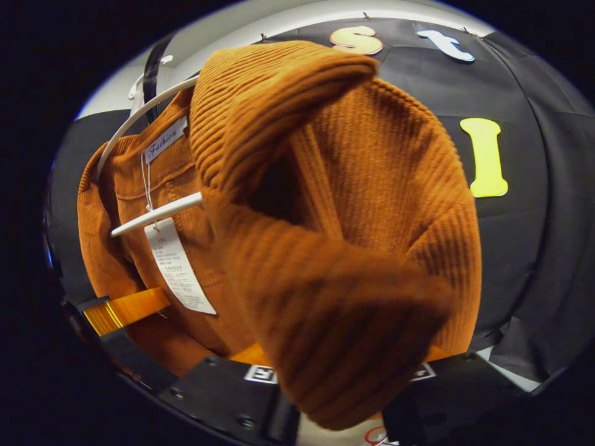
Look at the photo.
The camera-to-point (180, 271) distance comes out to 5 inches.
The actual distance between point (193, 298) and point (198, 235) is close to 3 inches.
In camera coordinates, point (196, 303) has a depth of 6 inches.
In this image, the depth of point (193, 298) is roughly 6 inches.
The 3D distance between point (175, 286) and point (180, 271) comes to 1 inch.
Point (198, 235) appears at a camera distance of 5 inches.
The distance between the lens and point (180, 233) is 5 inches.
